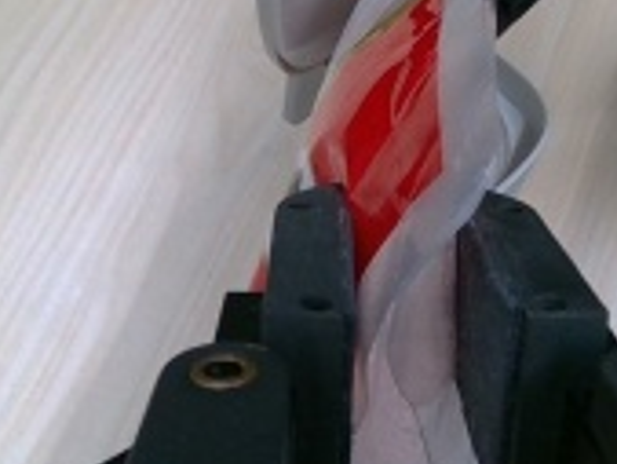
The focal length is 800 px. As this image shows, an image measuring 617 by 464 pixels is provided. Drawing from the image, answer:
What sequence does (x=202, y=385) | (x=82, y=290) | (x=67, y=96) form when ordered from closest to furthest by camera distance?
(x=202, y=385) < (x=82, y=290) < (x=67, y=96)

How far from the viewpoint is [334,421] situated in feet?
0.28

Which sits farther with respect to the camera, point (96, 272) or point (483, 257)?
point (96, 272)

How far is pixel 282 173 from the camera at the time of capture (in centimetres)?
40.2

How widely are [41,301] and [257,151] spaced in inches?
4.98

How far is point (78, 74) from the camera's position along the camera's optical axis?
1.387ft

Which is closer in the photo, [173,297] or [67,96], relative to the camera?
[173,297]

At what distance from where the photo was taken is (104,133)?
16.11 inches

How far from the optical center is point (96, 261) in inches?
14.99

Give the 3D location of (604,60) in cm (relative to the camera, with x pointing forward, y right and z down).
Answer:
(43.6, 16.5, -9.6)

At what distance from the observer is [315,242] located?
0.10 meters

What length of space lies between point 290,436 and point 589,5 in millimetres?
440

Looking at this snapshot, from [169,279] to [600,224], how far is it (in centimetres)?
21.5

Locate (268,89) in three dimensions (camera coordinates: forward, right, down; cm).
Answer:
(42.2, -2.1, -7.5)

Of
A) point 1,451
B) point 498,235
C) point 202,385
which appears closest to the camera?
point 202,385

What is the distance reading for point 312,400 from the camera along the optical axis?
0.279ft

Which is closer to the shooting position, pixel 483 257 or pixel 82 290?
pixel 483 257

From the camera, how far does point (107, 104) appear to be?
0.42 m

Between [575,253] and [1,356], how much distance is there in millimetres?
275

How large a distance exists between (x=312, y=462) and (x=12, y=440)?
0.30m

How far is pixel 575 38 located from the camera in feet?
1.45

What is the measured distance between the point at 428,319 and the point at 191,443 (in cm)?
4.4

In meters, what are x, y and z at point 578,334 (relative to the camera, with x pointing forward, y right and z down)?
(0.080, 0.028, 0.011)
